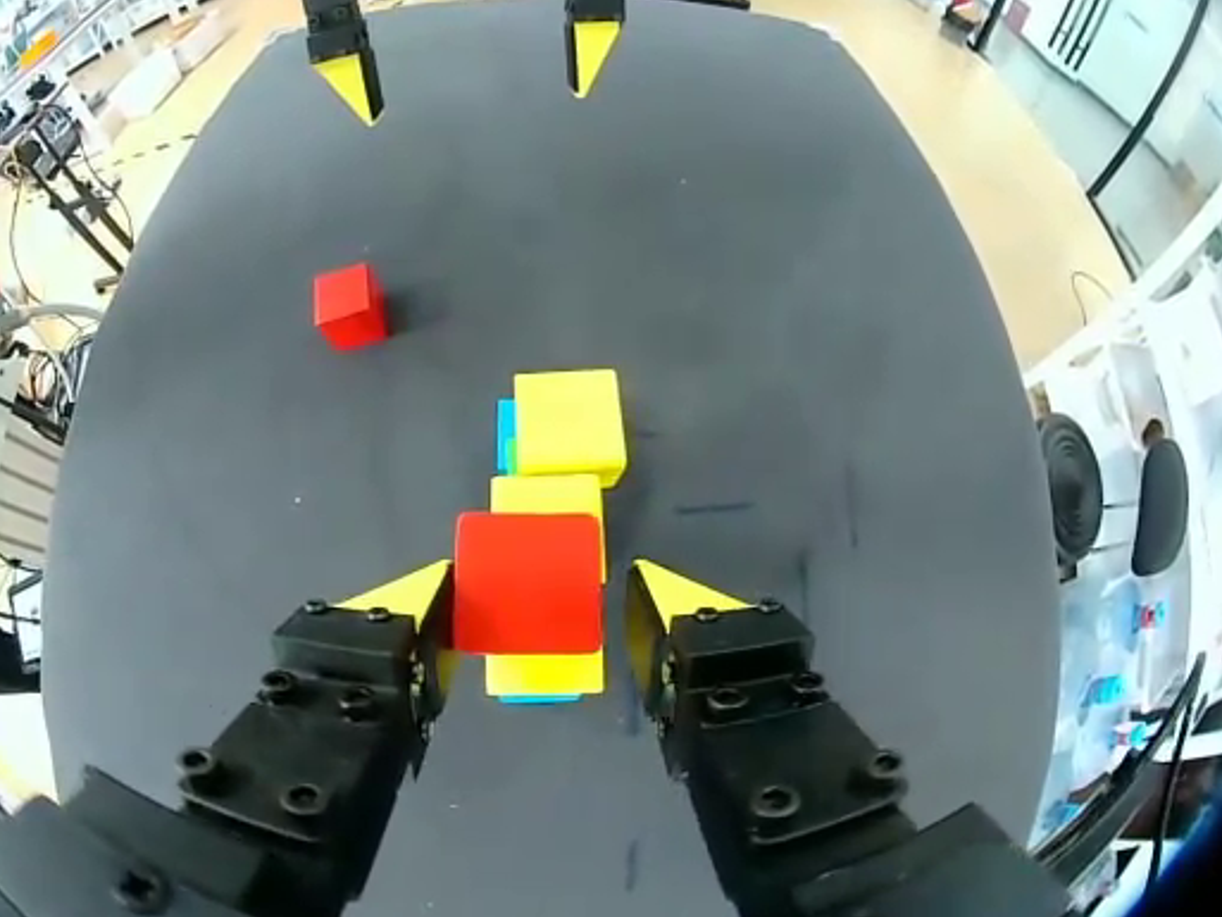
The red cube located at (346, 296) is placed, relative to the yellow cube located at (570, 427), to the left in this shot.
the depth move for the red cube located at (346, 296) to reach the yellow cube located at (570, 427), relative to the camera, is closer
